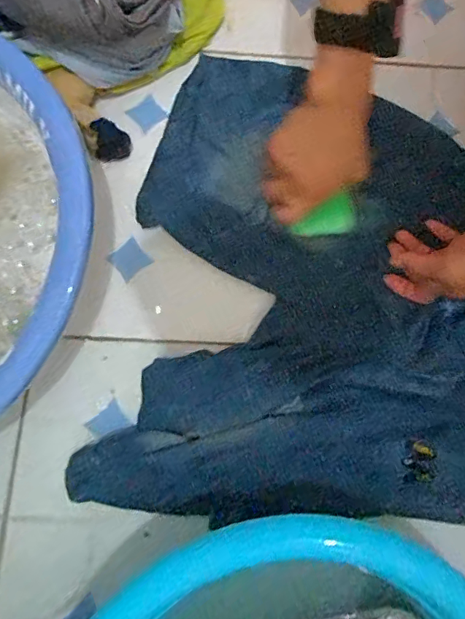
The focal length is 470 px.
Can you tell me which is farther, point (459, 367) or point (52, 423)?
point (52, 423)

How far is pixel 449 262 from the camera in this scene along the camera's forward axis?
0.341 m

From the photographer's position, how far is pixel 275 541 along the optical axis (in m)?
0.334

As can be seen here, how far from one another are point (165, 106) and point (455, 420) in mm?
409

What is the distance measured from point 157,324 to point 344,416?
0.617 ft

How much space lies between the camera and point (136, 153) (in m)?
0.472

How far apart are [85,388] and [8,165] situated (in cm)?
20.9

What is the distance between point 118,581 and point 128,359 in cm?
17.3

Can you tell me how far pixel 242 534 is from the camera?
1.120 ft

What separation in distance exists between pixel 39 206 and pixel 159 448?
22.5 centimetres

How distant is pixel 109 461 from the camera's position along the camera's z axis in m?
0.427

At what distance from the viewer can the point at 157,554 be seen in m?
0.448

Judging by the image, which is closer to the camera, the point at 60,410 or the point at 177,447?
the point at 177,447

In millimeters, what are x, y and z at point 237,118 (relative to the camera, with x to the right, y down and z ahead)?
(6, -194, 454)

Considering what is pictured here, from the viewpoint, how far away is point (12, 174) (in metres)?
0.431

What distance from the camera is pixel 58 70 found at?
0.444m

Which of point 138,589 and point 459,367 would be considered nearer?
point 138,589

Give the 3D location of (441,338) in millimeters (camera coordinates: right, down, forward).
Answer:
(195, 25, 426)

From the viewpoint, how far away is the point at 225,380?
0.438 meters

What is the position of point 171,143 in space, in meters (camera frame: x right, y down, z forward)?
(-0.058, -0.168, 0.460)

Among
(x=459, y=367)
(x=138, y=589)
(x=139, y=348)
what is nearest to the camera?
(x=138, y=589)

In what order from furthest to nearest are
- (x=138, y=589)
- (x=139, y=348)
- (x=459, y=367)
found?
1. (x=139, y=348)
2. (x=459, y=367)
3. (x=138, y=589)

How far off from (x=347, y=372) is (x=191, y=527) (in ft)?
0.597
